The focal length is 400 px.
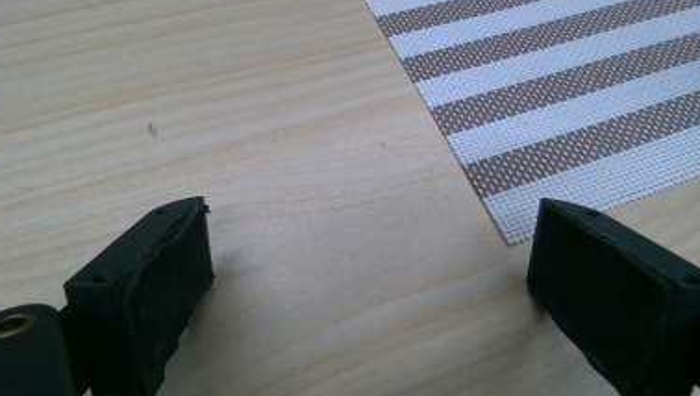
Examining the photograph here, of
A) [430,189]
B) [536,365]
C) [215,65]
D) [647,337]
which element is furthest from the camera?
[215,65]

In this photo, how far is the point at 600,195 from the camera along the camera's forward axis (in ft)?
0.38

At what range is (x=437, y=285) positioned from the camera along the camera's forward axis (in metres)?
0.10

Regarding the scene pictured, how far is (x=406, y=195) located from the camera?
4.48 inches

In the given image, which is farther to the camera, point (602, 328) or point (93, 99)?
point (93, 99)

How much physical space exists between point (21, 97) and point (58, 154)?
3.0 cm

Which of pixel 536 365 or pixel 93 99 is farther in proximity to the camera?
pixel 93 99

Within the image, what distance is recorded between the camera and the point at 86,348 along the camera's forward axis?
0.200 feet

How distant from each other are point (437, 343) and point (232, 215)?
0.06 metres

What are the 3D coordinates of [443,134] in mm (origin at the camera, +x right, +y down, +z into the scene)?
(29, -20, 125)

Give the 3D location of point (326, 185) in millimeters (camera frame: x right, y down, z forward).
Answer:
(-7, -3, 115)

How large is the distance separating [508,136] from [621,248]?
6.6 cm

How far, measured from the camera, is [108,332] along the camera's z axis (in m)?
0.06

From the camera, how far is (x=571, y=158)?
121mm

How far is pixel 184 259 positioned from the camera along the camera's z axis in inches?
3.10

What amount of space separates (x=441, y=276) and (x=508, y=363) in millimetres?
25

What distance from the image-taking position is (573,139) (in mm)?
125

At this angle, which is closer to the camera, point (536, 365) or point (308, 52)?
point (536, 365)

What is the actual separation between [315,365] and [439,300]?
3.4 centimetres

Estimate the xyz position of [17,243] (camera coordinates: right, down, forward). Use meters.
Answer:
(-0.089, 0.012, 0.104)

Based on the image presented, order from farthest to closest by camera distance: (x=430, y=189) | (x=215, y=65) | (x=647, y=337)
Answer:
(x=215, y=65) > (x=430, y=189) > (x=647, y=337)

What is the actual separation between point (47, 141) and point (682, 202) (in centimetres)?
18.7

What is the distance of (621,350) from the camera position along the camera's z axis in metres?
0.07
